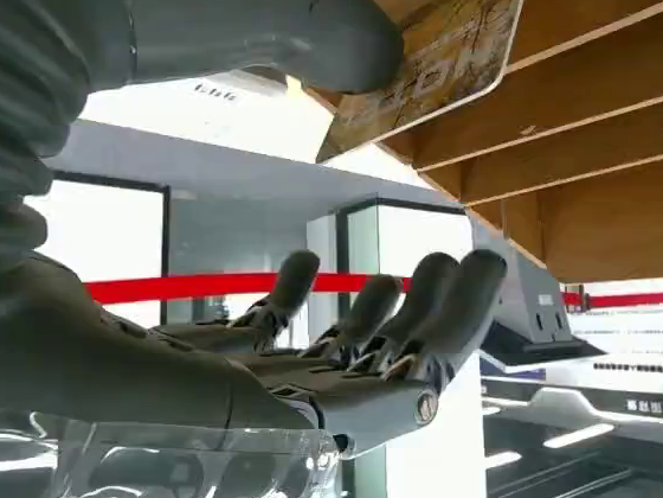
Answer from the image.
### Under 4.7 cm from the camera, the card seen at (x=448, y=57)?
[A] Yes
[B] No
B

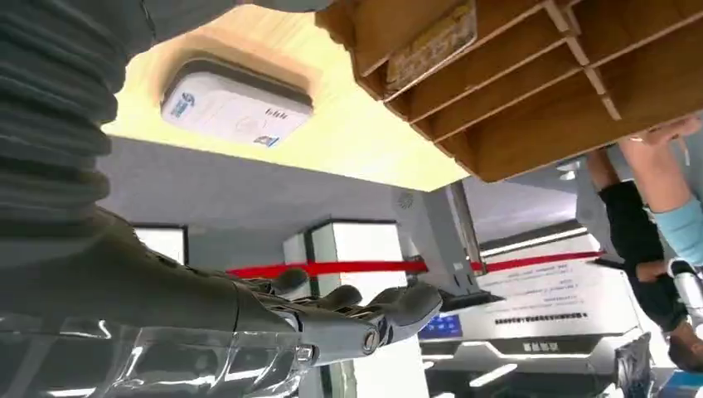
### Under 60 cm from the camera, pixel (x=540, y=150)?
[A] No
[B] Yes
B

